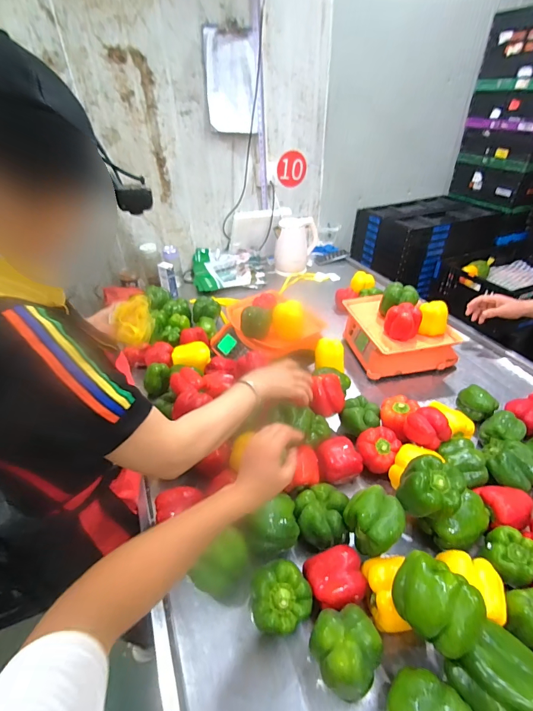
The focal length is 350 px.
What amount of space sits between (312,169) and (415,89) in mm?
556

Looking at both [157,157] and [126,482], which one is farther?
[157,157]

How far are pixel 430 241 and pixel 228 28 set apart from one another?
1.090 metres

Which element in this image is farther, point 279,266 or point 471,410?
point 279,266

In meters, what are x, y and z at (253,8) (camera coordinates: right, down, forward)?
(-0.040, -1.089, 1.083)

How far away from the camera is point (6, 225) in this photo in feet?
1.368

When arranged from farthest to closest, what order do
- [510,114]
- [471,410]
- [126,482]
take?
[510,114]
[471,410]
[126,482]

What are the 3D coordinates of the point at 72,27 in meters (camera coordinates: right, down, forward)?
(-0.579, -0.982, 1.033)

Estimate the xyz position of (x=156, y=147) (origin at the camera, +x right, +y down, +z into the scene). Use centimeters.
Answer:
(-40.2, -76.3, 126.8)

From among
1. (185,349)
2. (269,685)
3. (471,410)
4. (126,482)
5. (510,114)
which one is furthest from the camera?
(510,114)

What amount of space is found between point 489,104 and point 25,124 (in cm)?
185.5

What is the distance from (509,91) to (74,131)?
177.1cm

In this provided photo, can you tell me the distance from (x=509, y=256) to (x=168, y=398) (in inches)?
68.21

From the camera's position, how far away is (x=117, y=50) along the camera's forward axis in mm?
1096

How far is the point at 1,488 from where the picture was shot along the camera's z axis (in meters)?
0.583

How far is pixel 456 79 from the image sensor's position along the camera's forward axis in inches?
58.04

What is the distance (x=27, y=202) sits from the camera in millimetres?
417

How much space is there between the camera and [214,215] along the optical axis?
4.861 feet

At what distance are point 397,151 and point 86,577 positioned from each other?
1.916 metres

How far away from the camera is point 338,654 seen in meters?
0.444

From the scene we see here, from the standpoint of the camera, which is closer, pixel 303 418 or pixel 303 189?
pixel 303 418

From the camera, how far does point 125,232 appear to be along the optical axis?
138.1cm

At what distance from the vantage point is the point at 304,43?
1.236 meters
